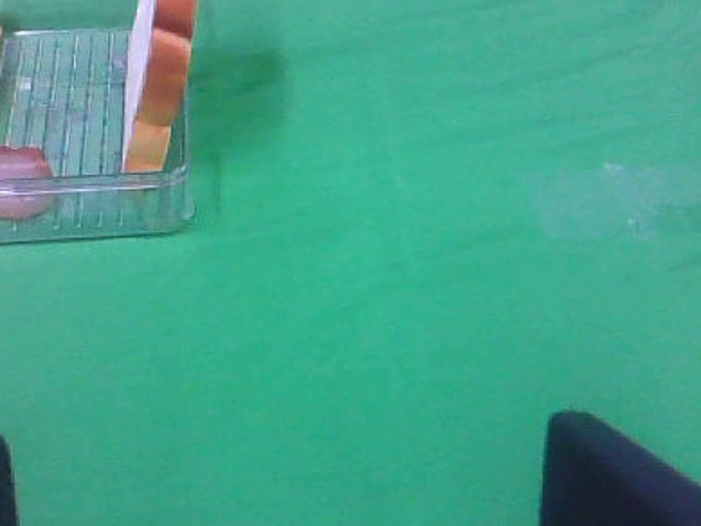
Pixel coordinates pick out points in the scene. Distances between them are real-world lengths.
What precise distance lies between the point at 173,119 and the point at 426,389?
17.6cm

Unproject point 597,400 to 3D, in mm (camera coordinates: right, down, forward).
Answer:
(107, 60, 409)

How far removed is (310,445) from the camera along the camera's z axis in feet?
1.264

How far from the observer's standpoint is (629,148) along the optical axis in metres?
0.510

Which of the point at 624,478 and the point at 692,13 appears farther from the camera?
the point at 692,13

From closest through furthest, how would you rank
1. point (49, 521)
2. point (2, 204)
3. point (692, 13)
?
point (49, 521) → point (2, 204) → point (692, 13)

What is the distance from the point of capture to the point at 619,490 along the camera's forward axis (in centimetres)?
10.1

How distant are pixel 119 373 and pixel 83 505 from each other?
2.46 inches

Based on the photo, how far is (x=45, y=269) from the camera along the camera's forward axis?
0.434m

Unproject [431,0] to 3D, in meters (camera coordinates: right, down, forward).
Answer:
(0.052, -0.169, 0.587)

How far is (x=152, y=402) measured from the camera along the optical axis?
39.3cm

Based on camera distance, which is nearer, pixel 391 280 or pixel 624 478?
pixel 624 478

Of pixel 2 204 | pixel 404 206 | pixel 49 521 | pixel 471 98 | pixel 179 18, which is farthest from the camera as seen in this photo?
pixel 471 98

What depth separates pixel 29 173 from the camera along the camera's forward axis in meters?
0.440

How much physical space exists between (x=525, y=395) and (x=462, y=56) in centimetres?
23.4

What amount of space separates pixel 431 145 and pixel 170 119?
15.0 cm

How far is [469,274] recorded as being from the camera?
449 mm

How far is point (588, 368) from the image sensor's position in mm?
419

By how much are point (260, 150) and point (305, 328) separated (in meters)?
0.121

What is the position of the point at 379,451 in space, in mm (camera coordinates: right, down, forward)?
(12, 80, 386)

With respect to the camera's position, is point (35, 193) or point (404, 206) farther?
point (404, 206)

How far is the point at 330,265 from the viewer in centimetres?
44.7

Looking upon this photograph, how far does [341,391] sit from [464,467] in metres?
0.061
